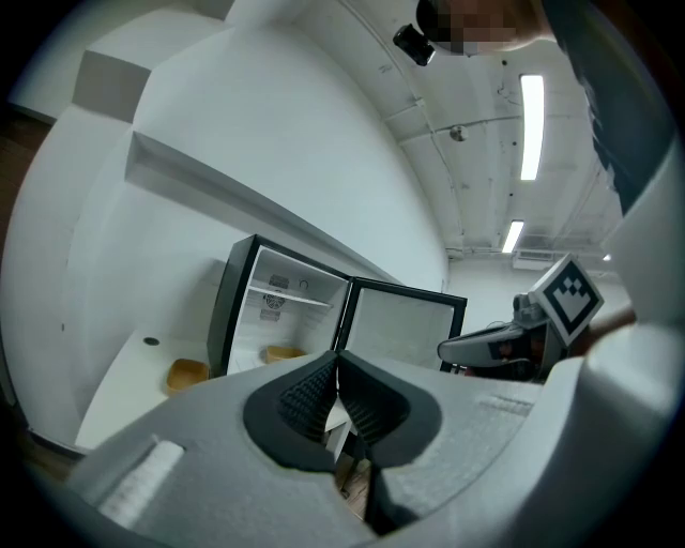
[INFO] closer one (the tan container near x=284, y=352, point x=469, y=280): The tan container near x=284, y=352
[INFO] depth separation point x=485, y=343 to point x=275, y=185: 54 cm
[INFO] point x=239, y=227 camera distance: 71 cm
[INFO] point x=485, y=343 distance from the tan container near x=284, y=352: 70 cm
